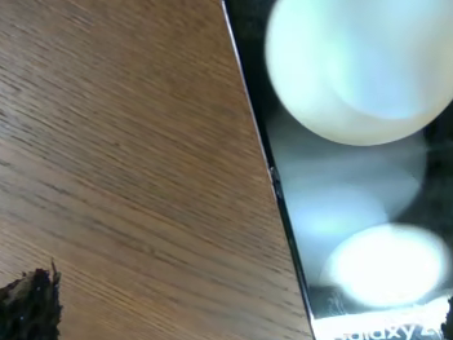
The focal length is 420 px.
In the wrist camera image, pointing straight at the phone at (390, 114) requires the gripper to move up.
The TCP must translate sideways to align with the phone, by 39 mm right.
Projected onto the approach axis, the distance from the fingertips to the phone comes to 46 mm.
